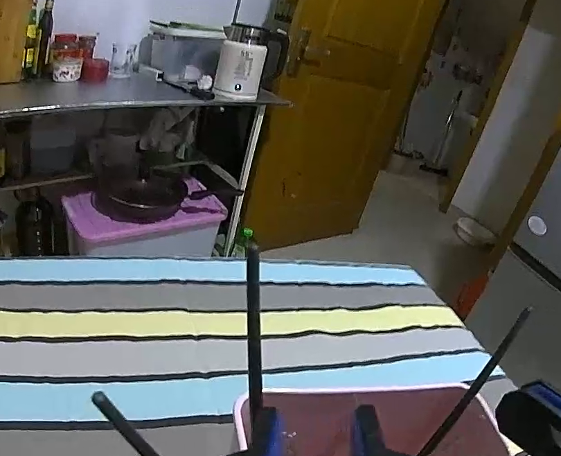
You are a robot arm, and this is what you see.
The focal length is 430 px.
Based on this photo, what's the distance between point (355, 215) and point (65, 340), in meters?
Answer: about 2.022 meters
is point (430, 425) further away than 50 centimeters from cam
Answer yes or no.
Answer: no
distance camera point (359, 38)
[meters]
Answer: about 1.585 meters
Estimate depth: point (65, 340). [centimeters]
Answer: about 35.4 centimeters
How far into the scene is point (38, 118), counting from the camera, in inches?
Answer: about 47.3 inches
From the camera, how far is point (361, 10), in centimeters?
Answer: about 150.5 centimeters
